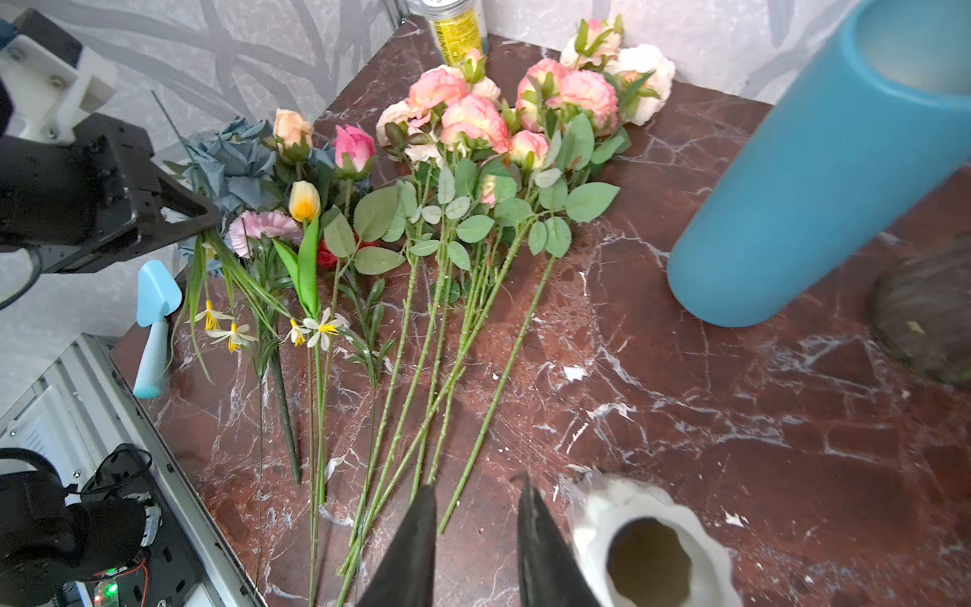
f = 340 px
A list of the two items meant to run from left to right was accidentally written right to left. Which item heads that mistaken list, the pink rose near [470, 119] or the blue vase?
1) the pink rose 2) the blue vase
Answer:
2)
Of the blue vase or the pink rose near [470, 119], which one would someone be wrong to call the one on the right in this photo?
1) the pink rose 2) the blue vase
Answer:
1)
If a depth cutoff kept only the closer of the blue vase and the pink rose near [470, 119], would the blue vase be kept?
1) yes 2) no
Answer:
1)
